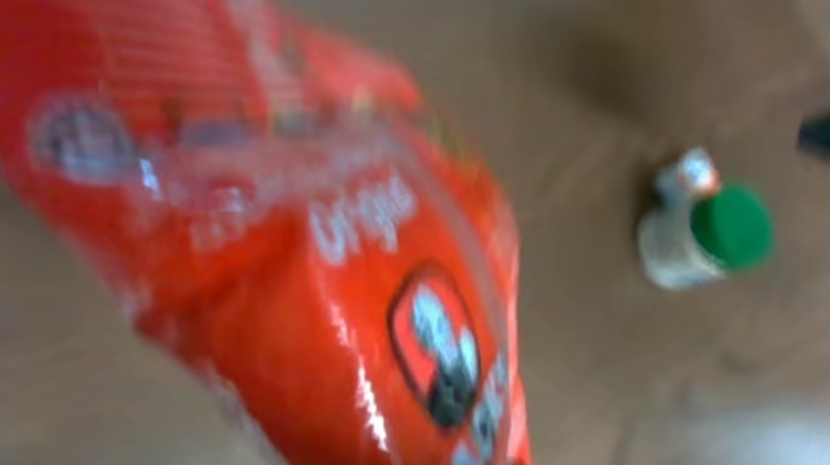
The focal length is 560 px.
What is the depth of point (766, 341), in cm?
53.4
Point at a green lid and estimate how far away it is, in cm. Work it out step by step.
Position in the image: (730, 217)
Endpoints: (714, 195), (755, 264)
Size in pixels = sqrt((755 - 714)^2 + (264 - 195)^2) = 80 px
True size: about 6.2 cm
Depth = focal length * true size / size in pixels = 560 * 6.2 / 80 = 43.4 cm
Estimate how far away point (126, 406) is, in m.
0.308
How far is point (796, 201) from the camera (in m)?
0.602
